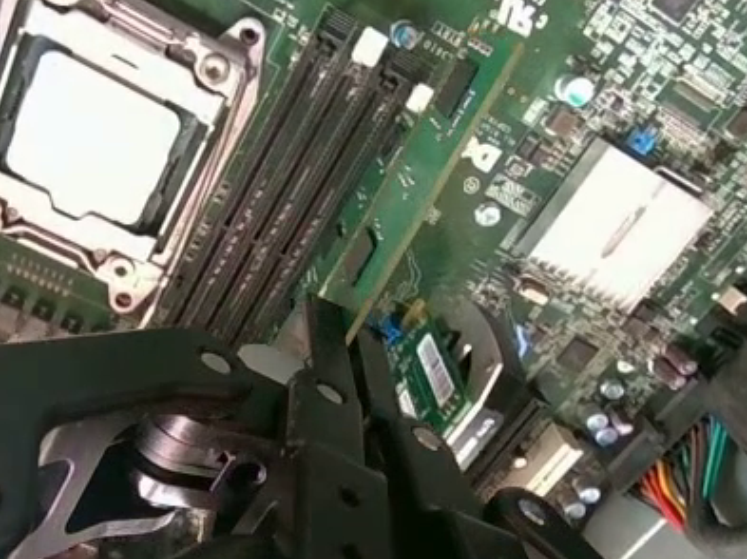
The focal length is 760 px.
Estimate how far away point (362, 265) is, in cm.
17.3
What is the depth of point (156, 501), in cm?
11.1
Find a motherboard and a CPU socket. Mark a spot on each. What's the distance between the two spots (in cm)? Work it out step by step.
Motherboard: at (544, 151), depth: about 23.4 cm
CPU socket: at (105, 115), depth: about 21.9 cm
Gap in the image plane: about 13.3 cm
Depth gap = 23.4 - 21.9 = 1.5 cm
Straight-line distance = sqrt(gap in the image plane^2 + depth gap^2) = sqrt(13.3^2 + 1.5^2) = 13.4 cm
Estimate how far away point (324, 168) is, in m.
0.234
